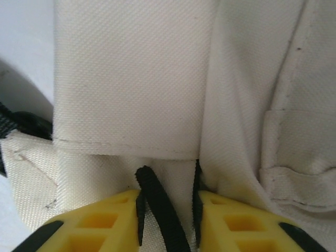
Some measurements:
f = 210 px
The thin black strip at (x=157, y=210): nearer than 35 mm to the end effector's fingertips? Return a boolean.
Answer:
True
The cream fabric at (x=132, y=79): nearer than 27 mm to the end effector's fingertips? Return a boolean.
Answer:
False
